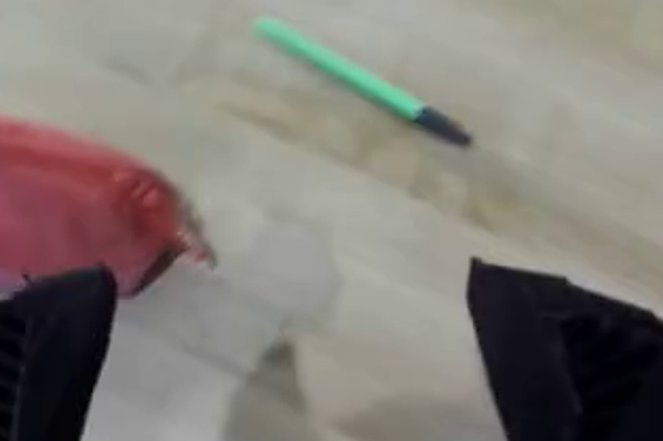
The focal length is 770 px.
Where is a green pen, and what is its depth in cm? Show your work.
Pixel: (374, 89)
Edge pixels: (257, 19), (469, 142)
Size in the image = sqrt((469 - 257)^2 + (142 - 19)^2) = 245 px
Actual size: about 14.6 cm
Depth = focal length * actual size / size in the image = 770 * 14.6 / 245 = 45.9 cm
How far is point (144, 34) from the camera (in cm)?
47.1
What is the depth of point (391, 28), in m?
0.47
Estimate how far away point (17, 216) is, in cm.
38.3
